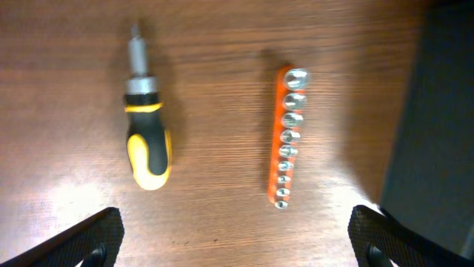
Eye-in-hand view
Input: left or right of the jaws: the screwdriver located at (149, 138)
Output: Left.
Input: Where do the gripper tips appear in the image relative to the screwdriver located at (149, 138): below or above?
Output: Below.
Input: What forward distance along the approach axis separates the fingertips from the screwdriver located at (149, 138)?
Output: About 3.1 inches.
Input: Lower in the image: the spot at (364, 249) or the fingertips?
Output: The spot at (364, 249).
